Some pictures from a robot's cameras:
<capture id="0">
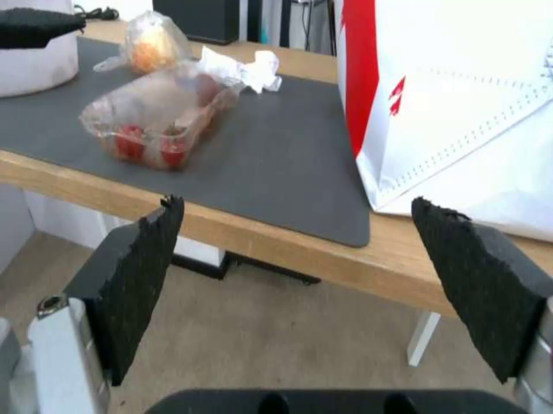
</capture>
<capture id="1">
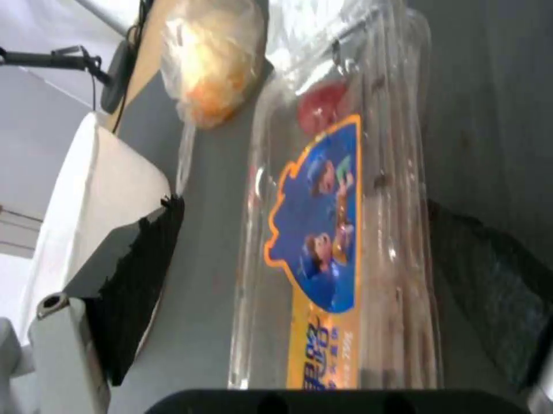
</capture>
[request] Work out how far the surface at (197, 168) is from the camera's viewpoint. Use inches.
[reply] In camera coordinates, the surface at (197, 168) has a depth of 11.5 in.
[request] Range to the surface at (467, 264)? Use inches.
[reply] Measured from the camera, the surface at (467, 264) is 3.5 in away.
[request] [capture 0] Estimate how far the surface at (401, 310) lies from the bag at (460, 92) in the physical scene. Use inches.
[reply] Going straight from the bag at (460, 92) to the surface at (401, 310) covers 45.5 in.
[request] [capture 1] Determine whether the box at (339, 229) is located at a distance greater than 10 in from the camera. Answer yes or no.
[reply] no
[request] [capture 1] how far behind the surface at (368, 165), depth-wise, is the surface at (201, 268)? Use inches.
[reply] From the camera, the surface at (201, 268) is more distant than the surface at (368, 165) by 4.9 in.
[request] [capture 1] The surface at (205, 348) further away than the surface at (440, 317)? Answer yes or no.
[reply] yes
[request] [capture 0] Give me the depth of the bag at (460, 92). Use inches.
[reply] Measured from the camera, the bag at (460, 92) is 8.2 in away.
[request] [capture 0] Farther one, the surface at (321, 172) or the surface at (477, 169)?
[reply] Of the pair the surface at (321, 172) and the surface at (477, 169), the one farther out is the surface at (321, 172).
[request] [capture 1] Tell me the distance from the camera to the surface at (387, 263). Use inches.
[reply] From the lens, the surface at (387, 263) is about 4.3 in away.
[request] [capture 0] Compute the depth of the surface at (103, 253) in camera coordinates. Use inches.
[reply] The surface at (103, 253) sits 3.4 in from the camera.
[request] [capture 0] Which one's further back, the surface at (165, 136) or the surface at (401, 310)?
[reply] Comparing the surface at (165, 136) with the surface at (401, 310), the object at greater depth is the surface at (401, 310).
